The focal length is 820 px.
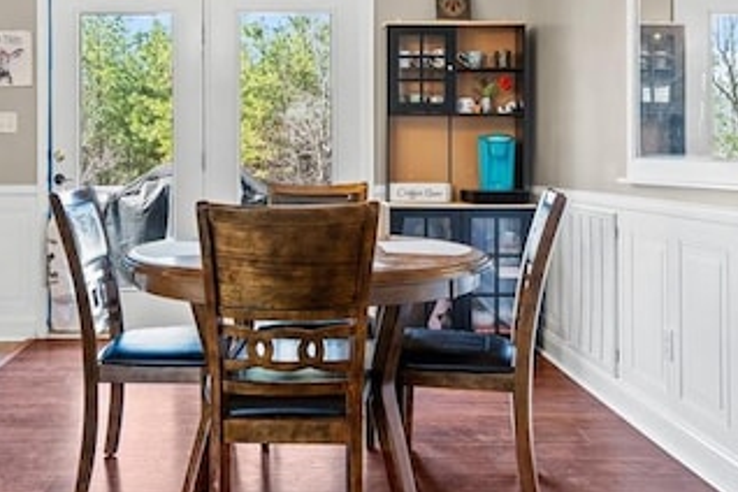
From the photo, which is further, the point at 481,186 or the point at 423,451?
the point at 481,186

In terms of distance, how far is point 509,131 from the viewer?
474cm

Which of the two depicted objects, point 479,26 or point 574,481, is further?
point 479,26

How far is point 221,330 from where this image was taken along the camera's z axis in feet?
6.37

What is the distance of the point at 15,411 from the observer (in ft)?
10.7

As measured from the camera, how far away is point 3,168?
4488mm

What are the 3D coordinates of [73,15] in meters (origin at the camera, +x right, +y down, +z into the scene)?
(-1.70, -1.32, 4.47)

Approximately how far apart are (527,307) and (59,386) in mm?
2270

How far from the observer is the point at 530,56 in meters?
4.68

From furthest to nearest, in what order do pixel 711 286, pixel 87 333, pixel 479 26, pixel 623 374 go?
pixel 479 26, pixel 623 374, pixel 711 286, pixel 87 333

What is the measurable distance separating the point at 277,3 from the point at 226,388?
10.3 feet

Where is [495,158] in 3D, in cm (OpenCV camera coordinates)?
(67, -48, 455)

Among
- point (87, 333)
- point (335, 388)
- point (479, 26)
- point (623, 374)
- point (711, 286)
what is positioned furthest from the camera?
point (479, 26)

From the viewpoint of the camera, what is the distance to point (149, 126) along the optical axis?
179 inches

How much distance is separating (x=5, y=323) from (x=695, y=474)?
357cm

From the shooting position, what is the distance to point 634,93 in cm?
332

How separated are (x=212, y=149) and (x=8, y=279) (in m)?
1.40

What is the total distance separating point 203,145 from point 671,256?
8.49 ft

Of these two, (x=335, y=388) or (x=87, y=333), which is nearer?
(x=335, y=388)

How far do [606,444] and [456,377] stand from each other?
37.9 inches

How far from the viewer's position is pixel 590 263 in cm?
383

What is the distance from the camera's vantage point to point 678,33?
2983mm

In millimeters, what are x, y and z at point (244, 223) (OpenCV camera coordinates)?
(-282, -51, 1827)
